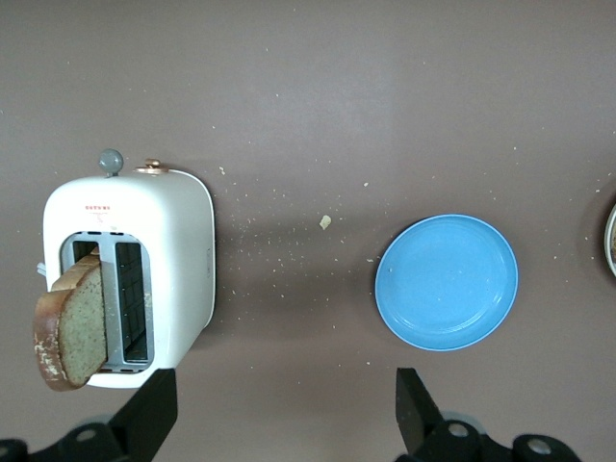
(1) I'm wondering whether the blue plate is less wide than 0.1 m.
1: No
2: Yes
Solution: 1
(2) which one is more distant the blue plate or the white toaster
1: the blue plate
2: the white toaster
Solution: 1
